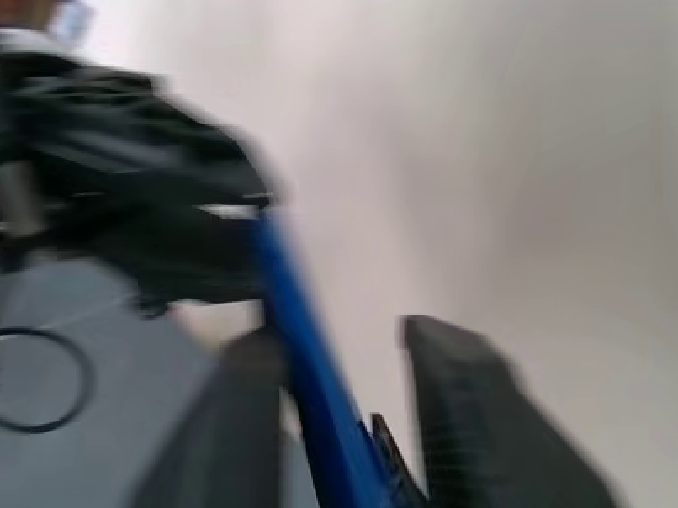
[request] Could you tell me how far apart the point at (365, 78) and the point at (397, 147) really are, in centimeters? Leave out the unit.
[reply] 4.0
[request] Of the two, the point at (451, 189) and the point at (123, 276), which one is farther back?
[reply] point at (451, 189)
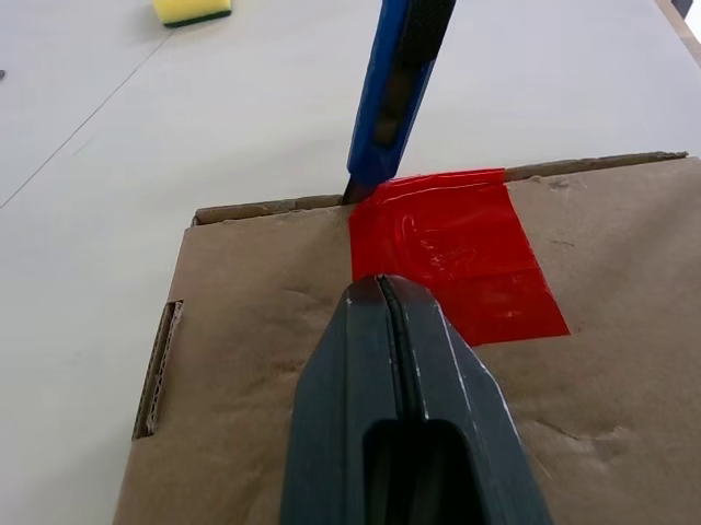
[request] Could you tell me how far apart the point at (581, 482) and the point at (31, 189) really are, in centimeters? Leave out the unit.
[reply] 28.5
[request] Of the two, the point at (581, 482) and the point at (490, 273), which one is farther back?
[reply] point at (490, 273)
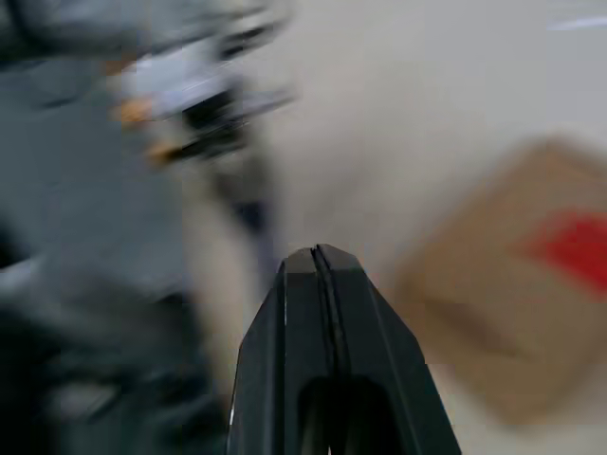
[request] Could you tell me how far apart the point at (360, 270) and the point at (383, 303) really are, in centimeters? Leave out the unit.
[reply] 0.9
